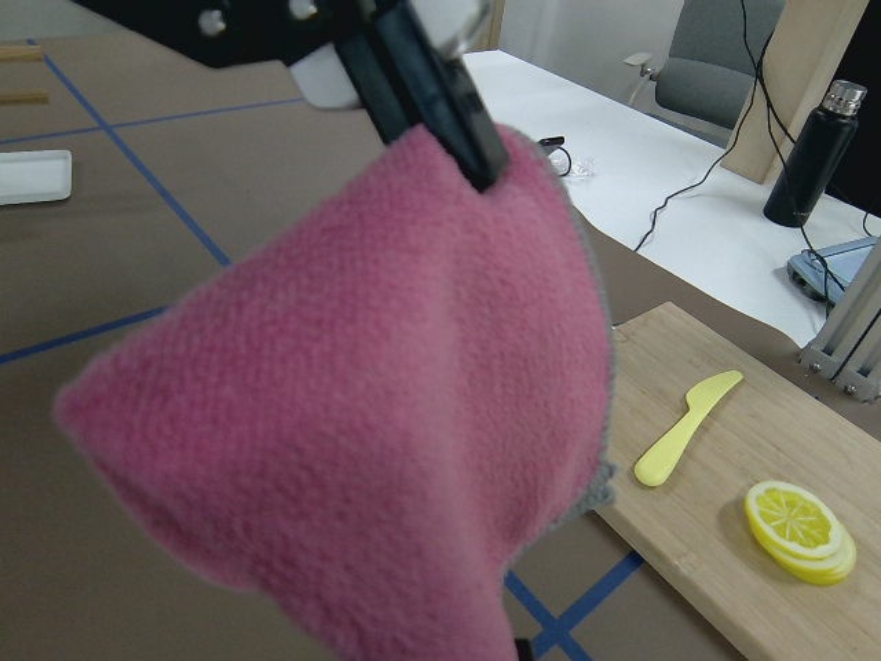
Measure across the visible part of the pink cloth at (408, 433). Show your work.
True size ~ 9.9 cm
Endpoints: (210, 578), (599, 294)
Apparent size = sqrt((599 - 210)**2 + (578 - 294)**2) = 482 px
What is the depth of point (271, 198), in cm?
72.6
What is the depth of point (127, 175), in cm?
73.0
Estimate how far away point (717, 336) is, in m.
0.589
